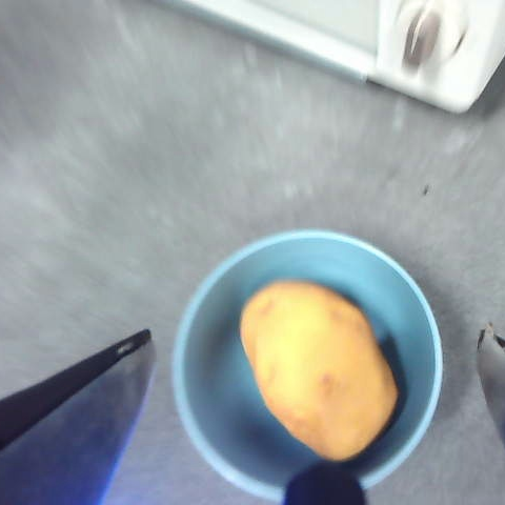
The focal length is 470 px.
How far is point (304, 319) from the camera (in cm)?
22.5
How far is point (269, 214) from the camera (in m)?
0.309
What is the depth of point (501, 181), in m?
0.301
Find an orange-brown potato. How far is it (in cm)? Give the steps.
Pixel: (319, 368)
Edge pixels: (278, 281), (359, 453)
Span in pixels = sqrt((359 - 278)**2 + (453 - 281)**2) = 190 px
Real span ~ 9.1 cm
Distance = focal length * real span / span in pixels = 470 * 9.1 / 190 = 22.5 cm
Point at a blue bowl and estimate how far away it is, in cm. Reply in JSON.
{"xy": [208, 363], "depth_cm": 23.7}
